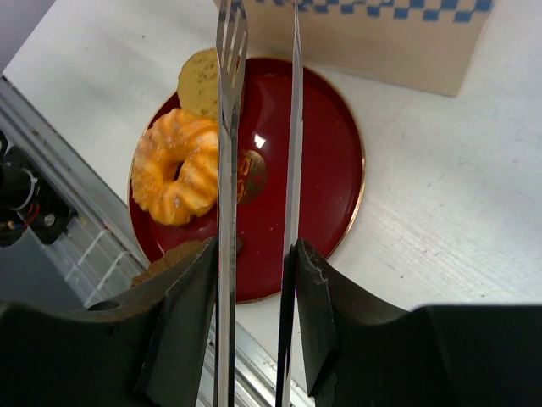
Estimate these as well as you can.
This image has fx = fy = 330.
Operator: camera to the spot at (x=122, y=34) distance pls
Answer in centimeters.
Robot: Close to 54.3 cm.
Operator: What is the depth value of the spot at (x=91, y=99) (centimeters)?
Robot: The spot at (x=91, y=99) sits about 53.6 cm away.
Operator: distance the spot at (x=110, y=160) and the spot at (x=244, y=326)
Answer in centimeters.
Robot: approx 31.7 cm
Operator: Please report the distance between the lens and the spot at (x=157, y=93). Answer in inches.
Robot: Looks like 19.3 in.
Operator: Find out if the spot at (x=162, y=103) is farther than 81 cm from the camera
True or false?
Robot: false
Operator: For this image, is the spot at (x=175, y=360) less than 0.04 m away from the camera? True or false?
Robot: false
